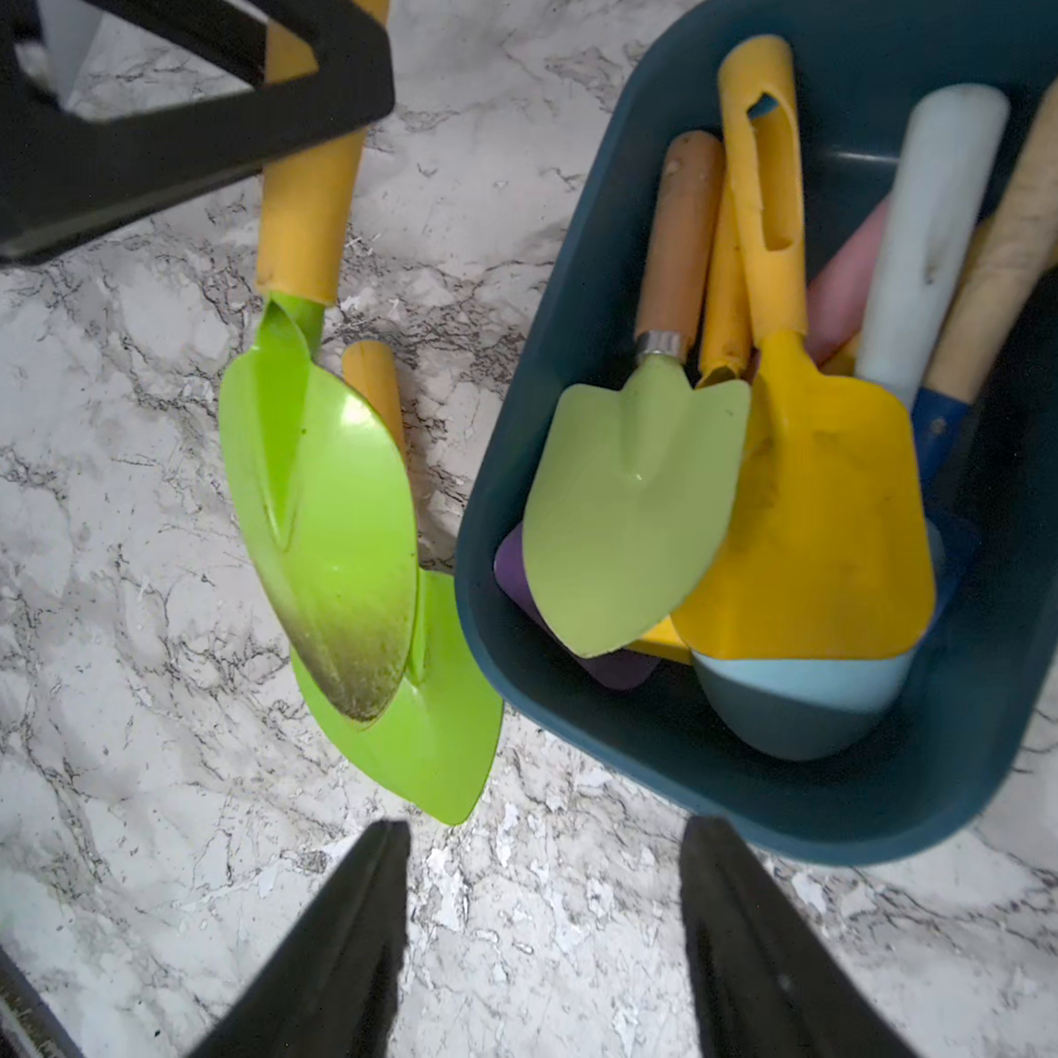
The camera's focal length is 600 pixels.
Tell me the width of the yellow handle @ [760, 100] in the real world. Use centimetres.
Approximately 2.3 centimetres.
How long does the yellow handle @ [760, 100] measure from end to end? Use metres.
Approximately 0.095 metres.
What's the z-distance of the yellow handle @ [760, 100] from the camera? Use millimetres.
Approximately 211 millimetres.
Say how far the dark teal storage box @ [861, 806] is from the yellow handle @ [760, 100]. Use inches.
Approximately 8.6 inches.
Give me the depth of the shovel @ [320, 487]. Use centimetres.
Approximately 15.8 centimetres.
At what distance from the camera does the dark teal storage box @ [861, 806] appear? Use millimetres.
Approximately 171 millimetres.
